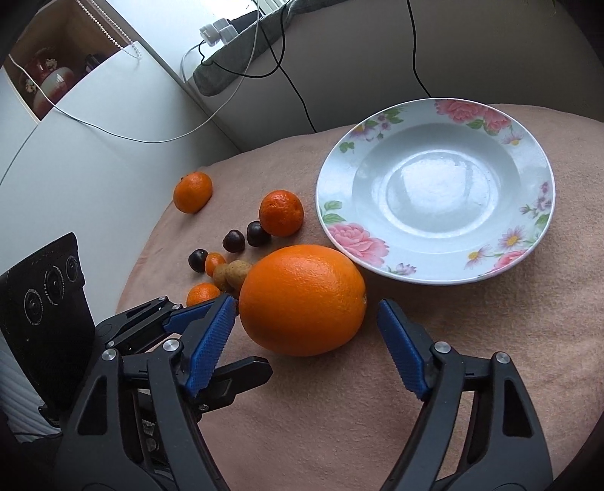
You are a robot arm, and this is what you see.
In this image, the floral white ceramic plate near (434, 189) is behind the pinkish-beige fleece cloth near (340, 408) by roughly 46 millimetres.
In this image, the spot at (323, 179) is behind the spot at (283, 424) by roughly 67 millimetres.
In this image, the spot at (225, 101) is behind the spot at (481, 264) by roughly 367 millimetres.
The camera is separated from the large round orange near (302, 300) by 104 millimetres.
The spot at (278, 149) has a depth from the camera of 318 millimetres.
